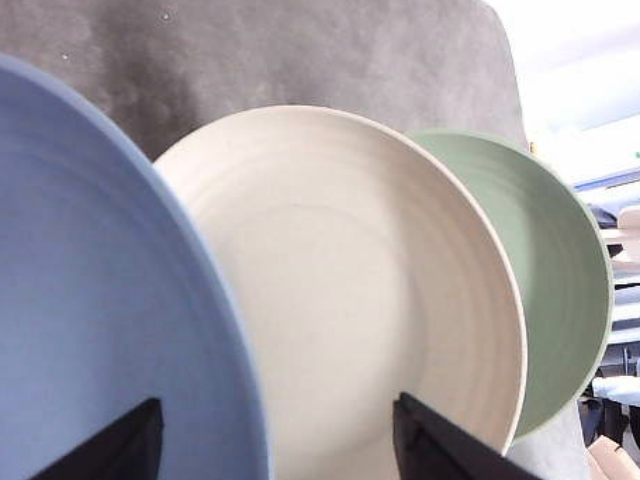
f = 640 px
Depth-wise, along the approach, the plate seen at <362, 262> lies in front of the fingers by 16 centimeters.
In the photo, the plate seen at <362, 262> is found to the right of the gripper.
